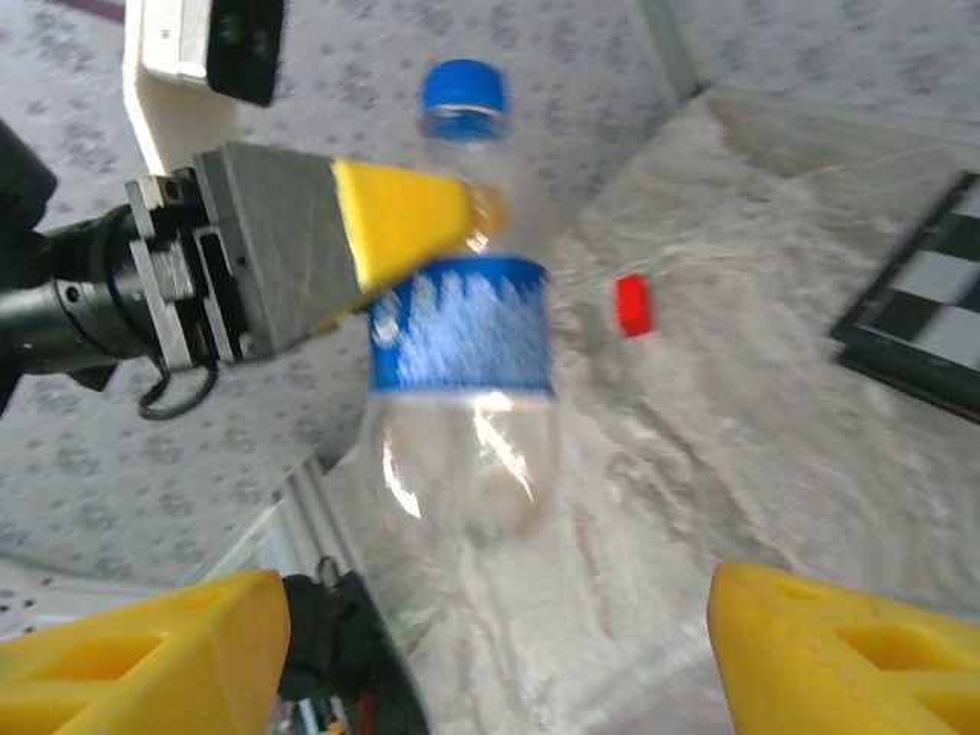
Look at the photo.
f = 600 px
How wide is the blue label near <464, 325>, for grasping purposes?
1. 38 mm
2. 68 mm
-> 1. 38 mm
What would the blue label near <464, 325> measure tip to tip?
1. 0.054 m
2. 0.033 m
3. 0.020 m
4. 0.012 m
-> 1. 0.054 m
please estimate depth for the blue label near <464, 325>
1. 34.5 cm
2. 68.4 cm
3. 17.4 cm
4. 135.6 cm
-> 3. 17.4 cm
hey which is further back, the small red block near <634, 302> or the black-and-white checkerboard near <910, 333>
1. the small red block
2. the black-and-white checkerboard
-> 1. the small red block
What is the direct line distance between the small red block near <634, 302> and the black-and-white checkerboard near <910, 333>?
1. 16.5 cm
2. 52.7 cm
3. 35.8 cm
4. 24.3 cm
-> 4. 24.3 cm
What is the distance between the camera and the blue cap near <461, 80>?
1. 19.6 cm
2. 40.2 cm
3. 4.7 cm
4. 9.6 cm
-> 1. 19.6 cm
